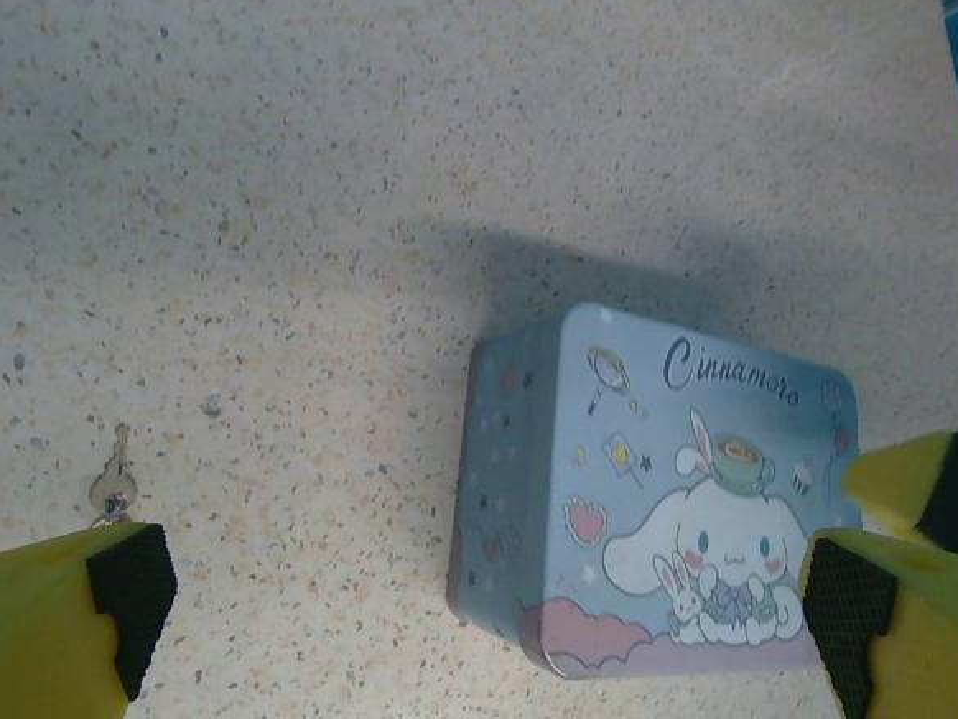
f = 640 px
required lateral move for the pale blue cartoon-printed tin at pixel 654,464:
Right.
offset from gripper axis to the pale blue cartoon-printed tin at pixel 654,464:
Right: 6 cm, down: 8 cm.
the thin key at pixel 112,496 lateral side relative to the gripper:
Left.
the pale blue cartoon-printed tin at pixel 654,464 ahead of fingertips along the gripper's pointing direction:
12 cm.
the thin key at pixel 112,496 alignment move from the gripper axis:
Left: 13 cm, down: 8 cm.
